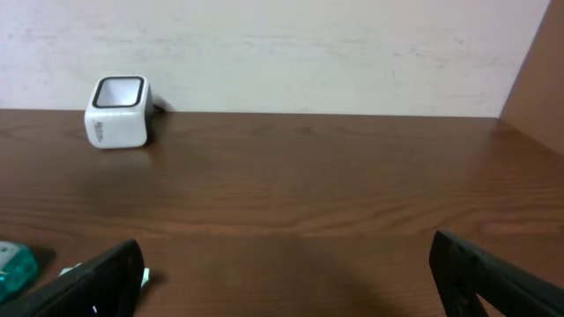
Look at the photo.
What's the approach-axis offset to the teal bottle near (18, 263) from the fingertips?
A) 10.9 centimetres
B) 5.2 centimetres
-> A)
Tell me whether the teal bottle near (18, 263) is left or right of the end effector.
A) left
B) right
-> A)
